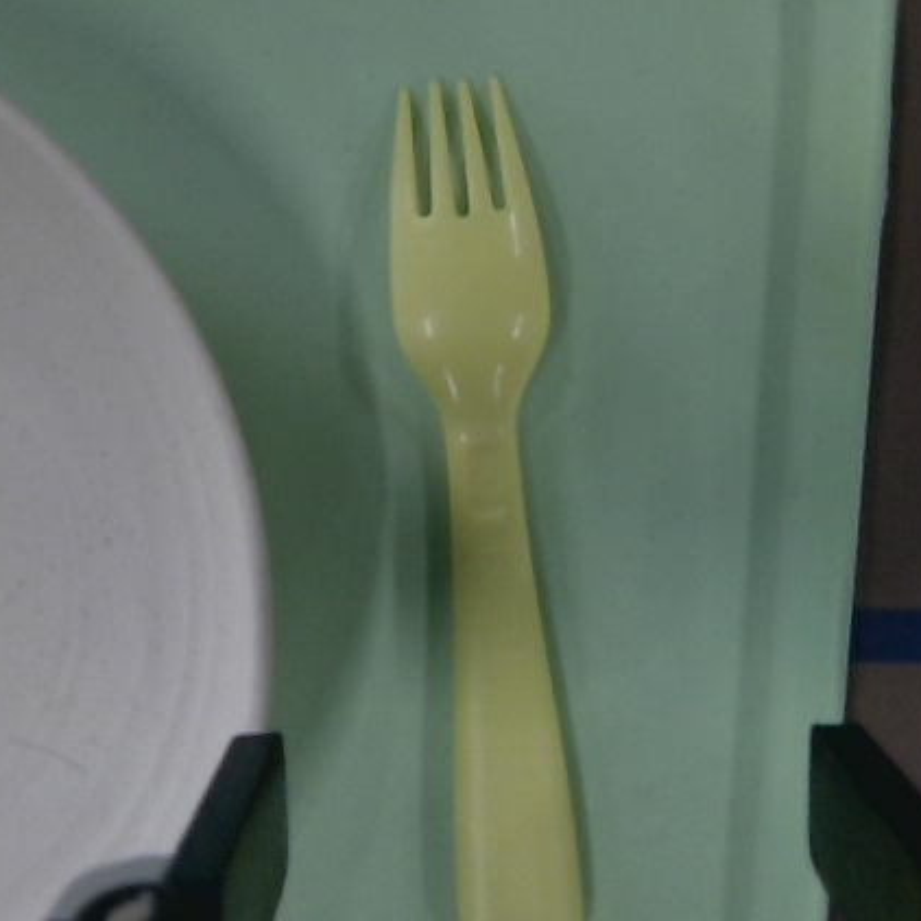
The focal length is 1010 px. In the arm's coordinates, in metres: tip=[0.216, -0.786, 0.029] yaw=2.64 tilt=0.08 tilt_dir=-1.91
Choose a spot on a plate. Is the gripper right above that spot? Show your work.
Plate: pixel (18, 627)
Going straight down, the gripper lands at: (537, 729)
Gap right in the image ≈ -0.091 m
Gap up in the image ≈ 0.020 m
Image right, in the arm's axes = (cos(yaw), sin(yaw)) = (cos(2.64), sin(2.64)) = (-0.877, 0.481)
Image up, in the arm's axes = (-sin(yaw), cos(yaw)) = (-0.481, -0.877)
Move = gap right × image right + gap up × image up = -0.091 × (-0.877, 0.481) + 0.020 × (-0.481, -0.877) = (0.070, -0.061) m
Target = tip + move = (0.216, -0.786) + (0.070, -0.061) = (0.286, -0.847) m
Length of the move = √(0.070² + (-0.061)²) = 0.093 m
Lined up (within 0.02 m)? 0.093 ≥ 0.02, so no
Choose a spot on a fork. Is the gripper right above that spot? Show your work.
Fork: pixel (470, 282)
Going straight down, the gripper lands at: (537, 729)
Gap right in the image ≈ -0.011 m
Gap up in the image ≈ 0.077 m
Image right, in the arm's axes = (cos(yaw), sin(yaw)) = (cos(2.64), sin(2.64)) = (-0.877, 0.481)
Image up, in the arm's axes = (-sin(yaw), cos(yaw)) = (-0.481, -0.877)
Move = gap right × image right + gap up × image up = -0.011 × (-0.877, 0.481) + 0.077 × (-0.481, -0.877) = (-0.027, -0.073) m
Target = tip + move = (0.216, -0.786) + (-0.027, -0.073) = (0.189, -0.859) m
Length of the move = √((-0.027)² + (-0.073)²) = 0.078 m
Lined up (within 0.02 m)? 0.078 ≥ 0.02, so no
